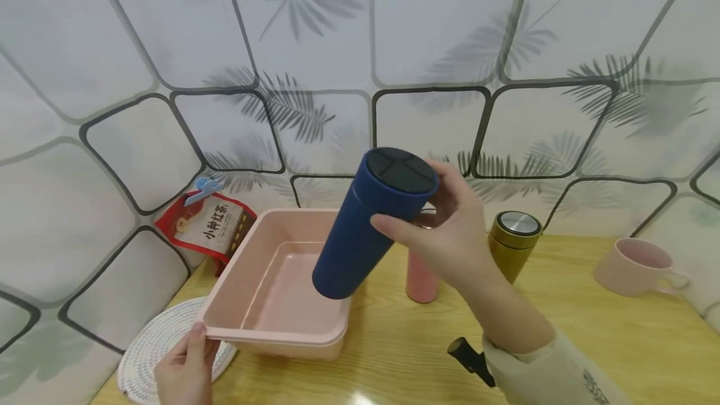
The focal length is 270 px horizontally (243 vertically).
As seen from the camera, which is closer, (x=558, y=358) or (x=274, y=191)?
(x=558, y=358)

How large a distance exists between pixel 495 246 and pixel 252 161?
51.1cm

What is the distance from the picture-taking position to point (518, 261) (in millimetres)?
419

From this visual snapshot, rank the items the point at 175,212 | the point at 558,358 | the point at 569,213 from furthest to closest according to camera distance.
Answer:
the point at 569,213, the point at 175,212, the point at 558,358

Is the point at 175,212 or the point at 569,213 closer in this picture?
the point at 175,212

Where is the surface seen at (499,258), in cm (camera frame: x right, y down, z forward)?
(22.3, 10.0, 42.8)

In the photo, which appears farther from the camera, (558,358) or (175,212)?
(175,212)

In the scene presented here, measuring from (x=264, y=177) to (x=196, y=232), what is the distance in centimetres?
18.8

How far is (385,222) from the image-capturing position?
205 mm

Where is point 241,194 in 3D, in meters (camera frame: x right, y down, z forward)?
(-0.293, -0.020, 0.674)

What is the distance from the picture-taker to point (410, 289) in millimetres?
515

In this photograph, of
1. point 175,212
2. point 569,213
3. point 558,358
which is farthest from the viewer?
point 569,213

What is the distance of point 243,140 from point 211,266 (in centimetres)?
32.6

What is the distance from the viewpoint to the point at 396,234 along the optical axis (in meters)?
0.207

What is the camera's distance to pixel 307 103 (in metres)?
0.478

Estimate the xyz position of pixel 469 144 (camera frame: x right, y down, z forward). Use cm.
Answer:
(20.6, -11.9, 50.3)

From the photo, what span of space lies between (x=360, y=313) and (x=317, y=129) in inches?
15.43

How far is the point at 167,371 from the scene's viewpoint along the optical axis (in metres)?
0.328

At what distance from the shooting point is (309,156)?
1.816ft

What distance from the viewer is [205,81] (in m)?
0.471

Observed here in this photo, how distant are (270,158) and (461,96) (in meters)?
0.391

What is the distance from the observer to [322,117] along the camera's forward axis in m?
0.497

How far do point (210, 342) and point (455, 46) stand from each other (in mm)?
593
